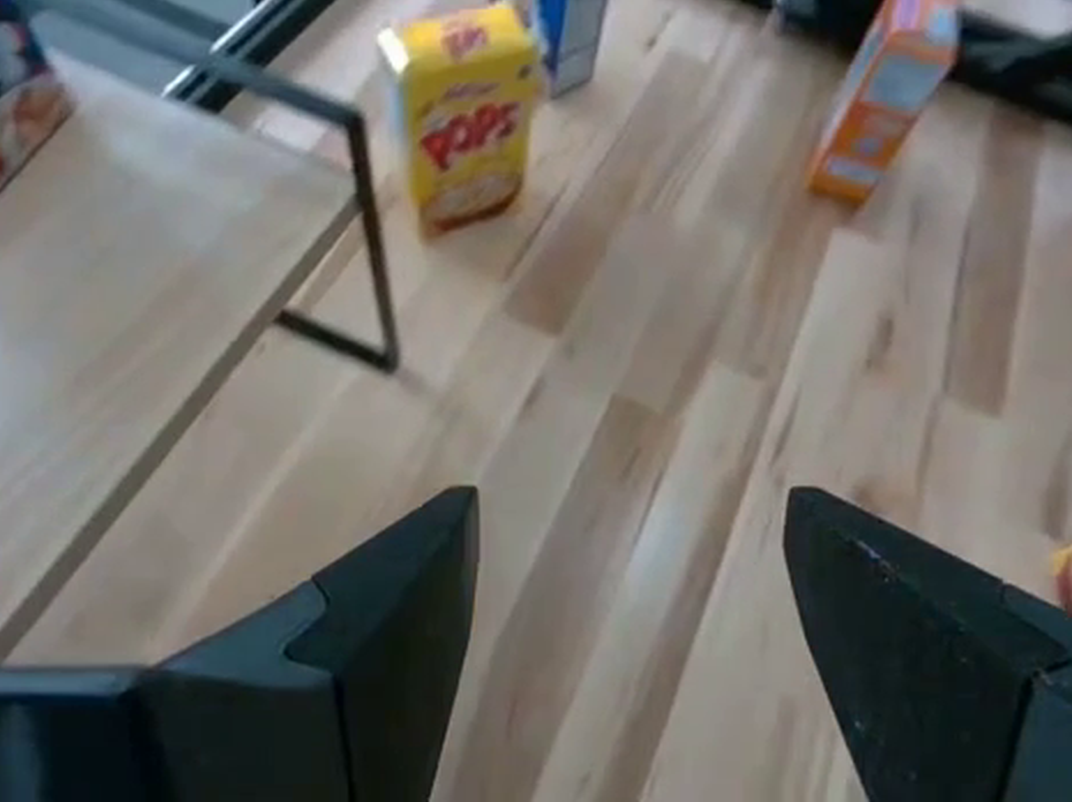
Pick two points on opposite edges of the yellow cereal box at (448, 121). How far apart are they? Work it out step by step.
True size ≈ 7.4 cm
Endpoints: (401, 131), (530, 105)
Size in the image = sqrt((530 - 401)^2 + (131 - 105)^2) = 132 px
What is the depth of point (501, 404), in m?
0.42
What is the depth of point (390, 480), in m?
0.39
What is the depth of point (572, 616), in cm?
36.9
